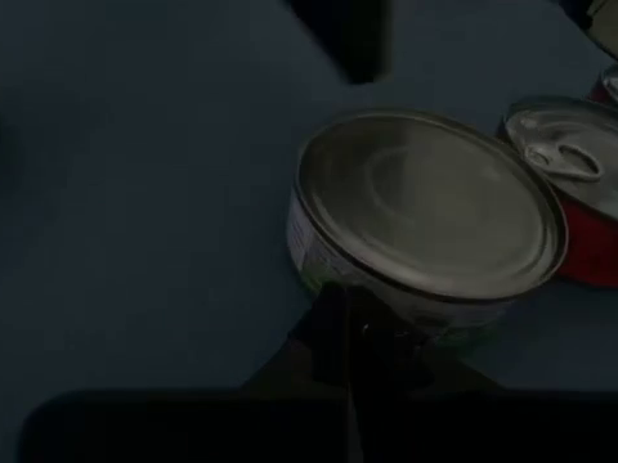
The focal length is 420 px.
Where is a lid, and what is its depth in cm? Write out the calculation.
Location: (421, 194)
Edge pixels: (303, 158), (563, 253)
Size in the image = sqrt((563 - 303)**2 + (253 - 158)**2) = 277 px
Real size ~ 8.1 cm
Depth = focal length * real size / size in the image = 420 * 8.1 / 277 = 12.3 cm
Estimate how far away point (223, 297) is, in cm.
12.9
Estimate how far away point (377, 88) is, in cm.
23.3
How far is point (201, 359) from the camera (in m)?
0.115
